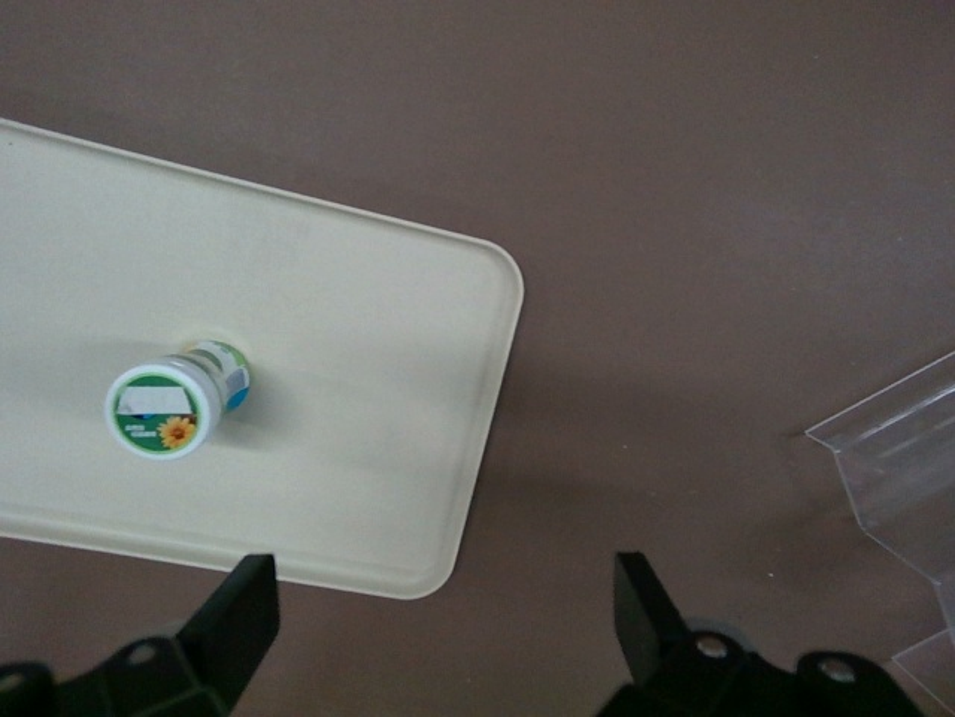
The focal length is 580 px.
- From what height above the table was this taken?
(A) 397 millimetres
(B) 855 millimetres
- A
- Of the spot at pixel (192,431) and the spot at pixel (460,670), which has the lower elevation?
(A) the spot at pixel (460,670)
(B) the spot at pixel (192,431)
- A
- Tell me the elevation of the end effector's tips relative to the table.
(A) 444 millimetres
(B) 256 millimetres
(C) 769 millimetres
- B
